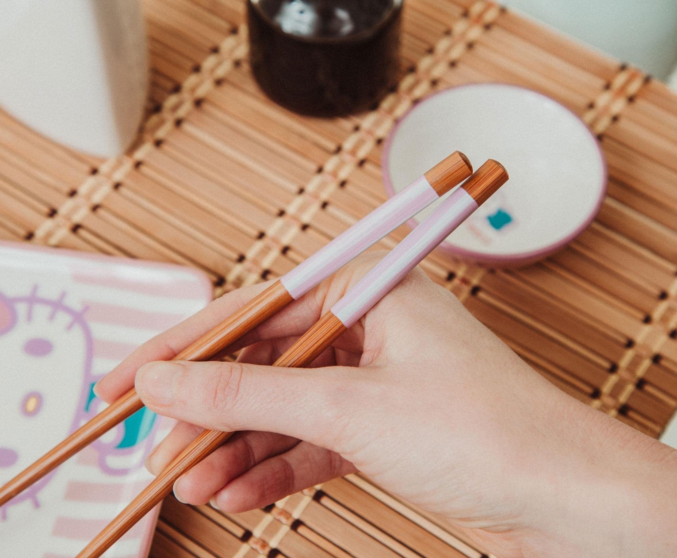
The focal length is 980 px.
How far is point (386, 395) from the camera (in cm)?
30.5
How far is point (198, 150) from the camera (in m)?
0.424
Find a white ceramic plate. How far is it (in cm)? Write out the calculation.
Pixel: (528, 162)
Endpoints: (405, 115), (593, 215)
Span in the image = √((593 - 405)² + (215 - 115)²) = 213 px
Real span ≈ 9.0 cm
Depth = focal length × real span / span in the image = 980 × 9.0 / 213 = 41.4 cm
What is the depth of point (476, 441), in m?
0.302
